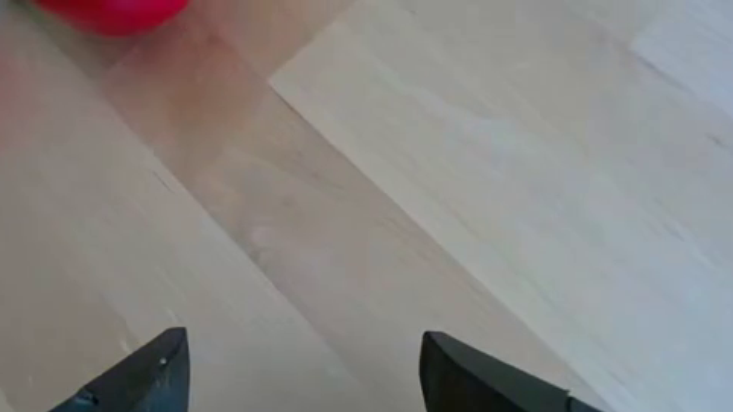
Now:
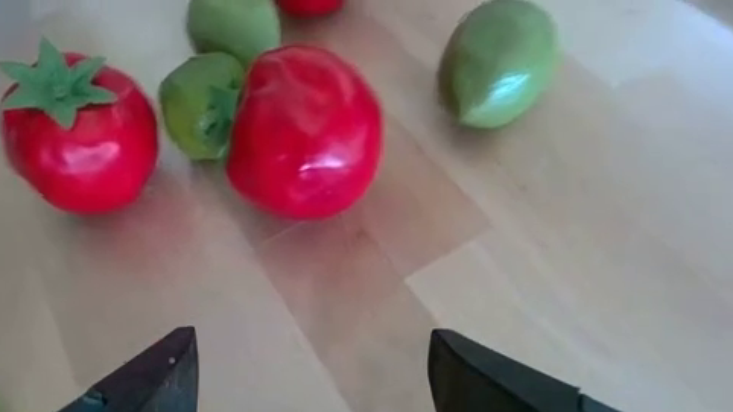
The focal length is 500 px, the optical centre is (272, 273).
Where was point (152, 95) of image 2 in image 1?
out of view
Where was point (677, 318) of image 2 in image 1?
[559, 61]
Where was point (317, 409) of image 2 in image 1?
[192, 241]
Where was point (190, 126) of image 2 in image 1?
out of view
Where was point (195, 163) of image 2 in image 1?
out of view
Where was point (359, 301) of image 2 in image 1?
[221, 116]
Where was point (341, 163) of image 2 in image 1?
out of view
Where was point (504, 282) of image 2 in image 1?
[375, 60]
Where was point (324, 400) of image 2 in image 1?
[199, 230]
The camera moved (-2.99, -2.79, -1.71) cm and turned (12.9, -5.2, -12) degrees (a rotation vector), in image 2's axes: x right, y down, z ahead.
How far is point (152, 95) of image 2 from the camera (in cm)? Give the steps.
Match in image 1: out of view, so can't triangulate
Estimated depth ≈ 28.0 cm
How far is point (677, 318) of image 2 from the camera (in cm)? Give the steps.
Match in image 1: (559, 61)
Lens distortion: small
Without the rotation = (559, 61) rotated by (-12.9, 5.2, 12) degrees = (632, 242)
Parallax in y = 242 − 318 = -76 px
Pixels from centre = 242 − 273 = -31 px
Depth = (focal length × move down − pixels from centre × move ahead) / parallax = (500 × (-2.79) − (-31) × (-1.71)) / (-76) = (-1395 − 53.01) / (-76) = -1448.01 / (-76) = 19.1 cm
